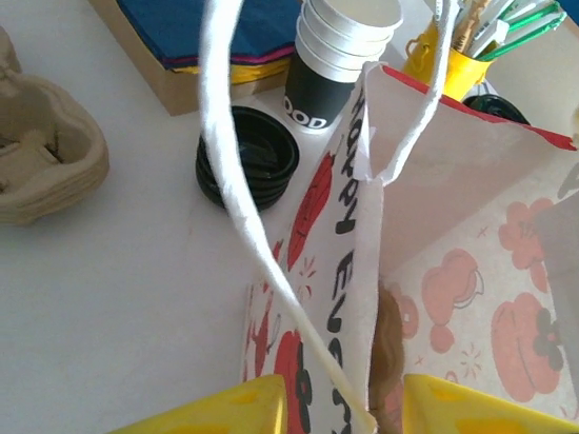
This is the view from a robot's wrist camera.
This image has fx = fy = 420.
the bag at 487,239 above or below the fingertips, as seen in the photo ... above
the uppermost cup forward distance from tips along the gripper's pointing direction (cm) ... 34.3
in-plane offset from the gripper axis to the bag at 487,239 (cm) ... right: 9.0 and down: 3.8
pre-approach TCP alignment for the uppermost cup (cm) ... right: 2.1 and up: 9.5
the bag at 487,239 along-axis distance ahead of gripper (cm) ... 16.2
